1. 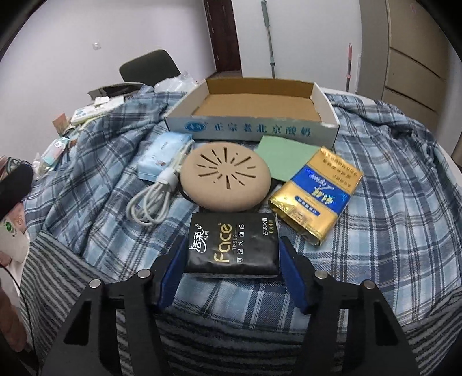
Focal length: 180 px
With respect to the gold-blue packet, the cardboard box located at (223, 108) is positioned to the left in the frame.
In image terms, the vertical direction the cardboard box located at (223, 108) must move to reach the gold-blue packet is down.
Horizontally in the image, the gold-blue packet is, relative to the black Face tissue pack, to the right.
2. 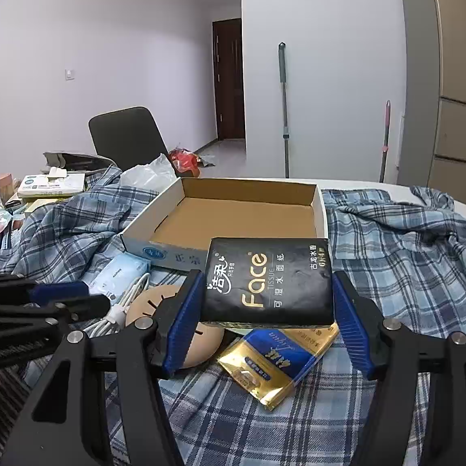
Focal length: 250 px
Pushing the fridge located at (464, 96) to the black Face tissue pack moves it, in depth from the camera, closer
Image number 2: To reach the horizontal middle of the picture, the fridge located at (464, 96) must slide left.
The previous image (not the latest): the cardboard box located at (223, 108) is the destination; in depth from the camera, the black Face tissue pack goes farther
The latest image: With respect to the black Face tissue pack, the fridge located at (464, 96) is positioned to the right in the frame.
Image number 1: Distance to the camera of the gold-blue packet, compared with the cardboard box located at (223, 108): closer.
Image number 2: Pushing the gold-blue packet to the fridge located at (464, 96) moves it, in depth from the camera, farther
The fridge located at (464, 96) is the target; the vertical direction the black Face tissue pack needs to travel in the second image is up.
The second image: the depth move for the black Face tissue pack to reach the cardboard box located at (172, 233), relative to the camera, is farther
